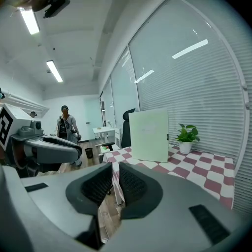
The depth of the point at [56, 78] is 1.75 m.
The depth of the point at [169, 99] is 0.69 m.
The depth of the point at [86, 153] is 1.86 m.
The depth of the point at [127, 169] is 0.09 m.
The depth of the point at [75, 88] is 3.08 m.
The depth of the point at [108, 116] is 2.60 m.
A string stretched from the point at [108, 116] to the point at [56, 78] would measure 2.49 m.
